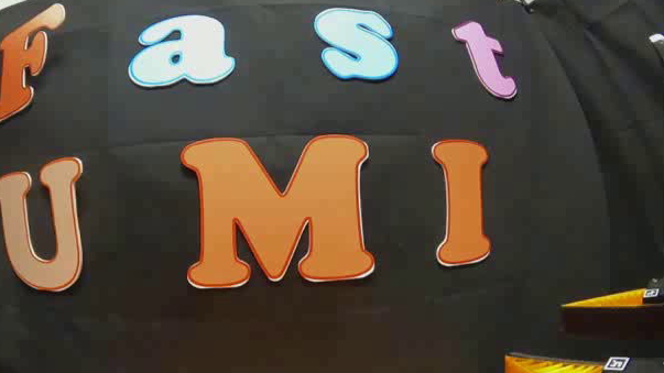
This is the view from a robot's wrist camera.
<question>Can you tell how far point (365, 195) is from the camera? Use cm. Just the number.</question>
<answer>73.9</answer>
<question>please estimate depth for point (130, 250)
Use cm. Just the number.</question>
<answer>57.0</answer>
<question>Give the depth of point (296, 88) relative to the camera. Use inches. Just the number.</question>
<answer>29.1</answer>
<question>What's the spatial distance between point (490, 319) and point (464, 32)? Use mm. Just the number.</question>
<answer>921</answer>
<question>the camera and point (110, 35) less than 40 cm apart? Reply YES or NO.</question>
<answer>NO.</answer>
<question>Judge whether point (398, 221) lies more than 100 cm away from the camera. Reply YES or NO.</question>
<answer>NO.</answer>
